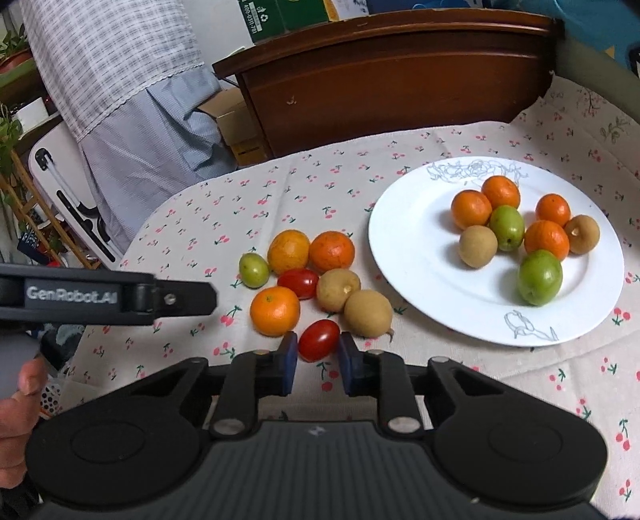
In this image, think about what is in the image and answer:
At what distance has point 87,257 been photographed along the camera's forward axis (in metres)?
0.715

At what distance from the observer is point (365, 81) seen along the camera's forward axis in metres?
0.339

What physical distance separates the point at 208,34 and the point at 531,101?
84.2 centimetres

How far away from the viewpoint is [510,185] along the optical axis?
7.33 inches

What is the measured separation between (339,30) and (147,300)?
364 mm

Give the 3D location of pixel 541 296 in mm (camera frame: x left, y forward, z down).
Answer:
(-126, 131, 15)

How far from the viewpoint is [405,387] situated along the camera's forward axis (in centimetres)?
7.4

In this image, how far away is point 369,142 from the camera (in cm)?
35.4

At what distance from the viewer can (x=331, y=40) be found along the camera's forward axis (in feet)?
0.959

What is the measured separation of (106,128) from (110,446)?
0.684m

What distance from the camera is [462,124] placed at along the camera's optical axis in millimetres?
346

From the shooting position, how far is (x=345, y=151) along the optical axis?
13.87 inches

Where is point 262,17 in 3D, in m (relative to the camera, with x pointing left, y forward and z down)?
(0.072, 0.284, -0.335)

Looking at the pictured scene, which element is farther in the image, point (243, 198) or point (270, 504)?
point (243, 198)

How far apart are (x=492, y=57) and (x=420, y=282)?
0.339 metres

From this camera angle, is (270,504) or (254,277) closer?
(270,504)

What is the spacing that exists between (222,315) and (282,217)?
11.7cm

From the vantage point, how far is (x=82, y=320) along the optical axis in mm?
87

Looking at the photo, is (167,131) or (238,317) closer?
(238,317)

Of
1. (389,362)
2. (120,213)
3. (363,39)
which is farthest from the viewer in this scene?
(120,213)

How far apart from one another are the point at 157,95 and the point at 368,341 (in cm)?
61.5

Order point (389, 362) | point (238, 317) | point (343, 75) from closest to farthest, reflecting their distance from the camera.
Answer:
point (389, 362) → point (238, 317) → point (343, 75)

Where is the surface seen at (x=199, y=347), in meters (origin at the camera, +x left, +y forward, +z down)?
(0.086, 0.203, 0.058)
